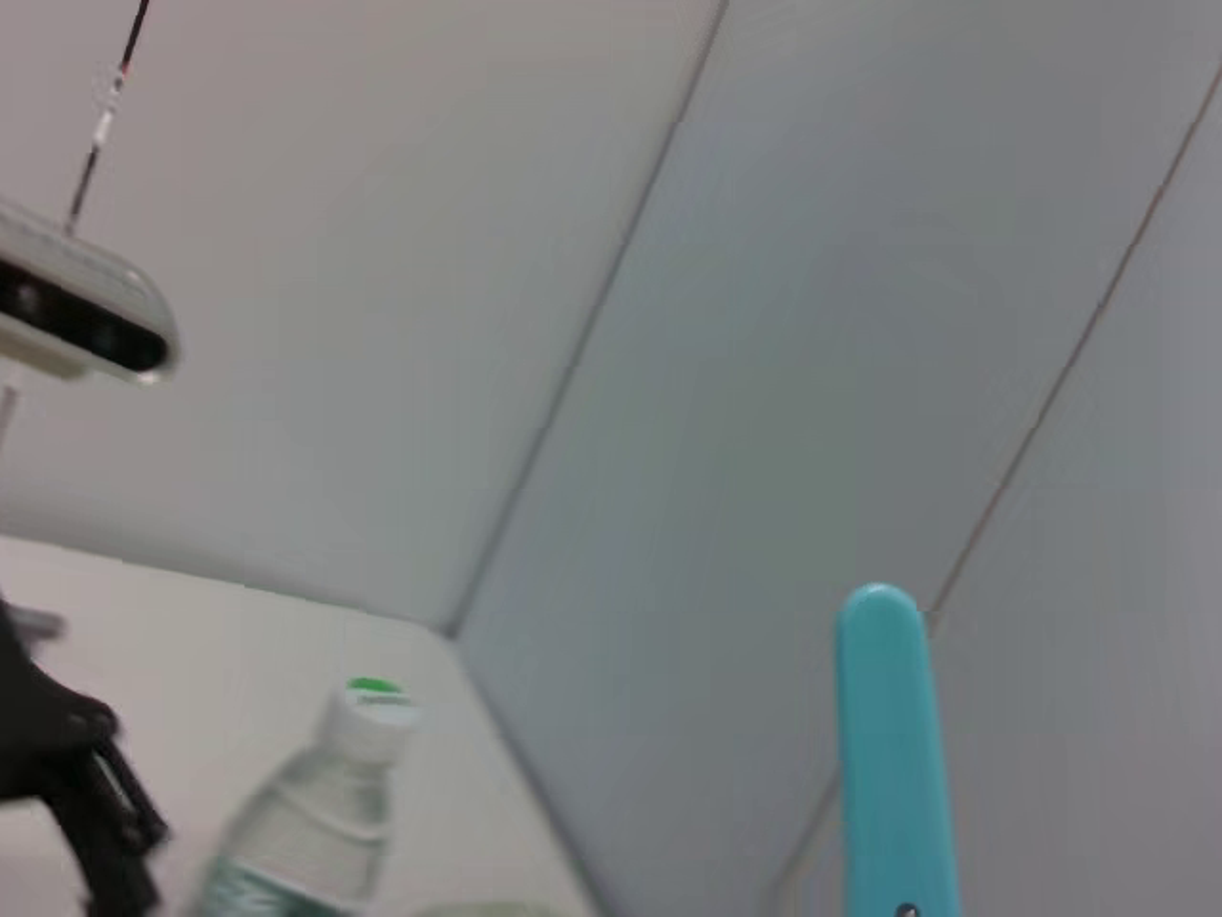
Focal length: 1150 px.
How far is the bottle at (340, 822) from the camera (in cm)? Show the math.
Physical size ≈ 5.4 cm
Edges: (264, 784), (388, 847)
Size in the image = sqrt((388 - 264)^2 + (847 - 784)^2) = 139 px
Distance from the camera = focal length * physical size / size in the image = 1150 * 5.4 / 139 = 44.7 cm
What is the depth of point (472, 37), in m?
0.776
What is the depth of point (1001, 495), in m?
0.546
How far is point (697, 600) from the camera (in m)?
0.688
